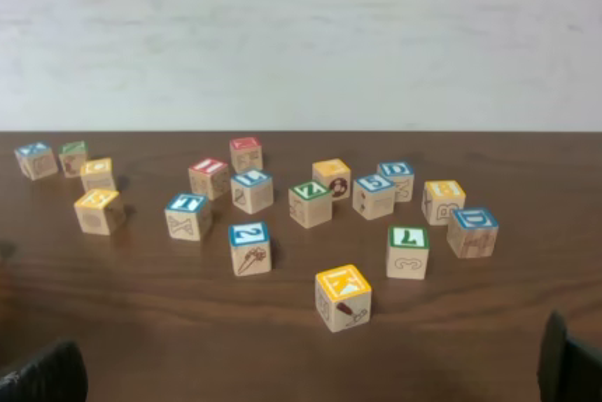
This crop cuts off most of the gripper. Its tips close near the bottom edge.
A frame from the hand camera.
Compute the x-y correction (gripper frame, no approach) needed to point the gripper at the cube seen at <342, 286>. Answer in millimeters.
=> right: 22 millimeters, down: 101 millimeters
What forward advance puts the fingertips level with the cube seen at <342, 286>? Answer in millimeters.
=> 191 millimeters
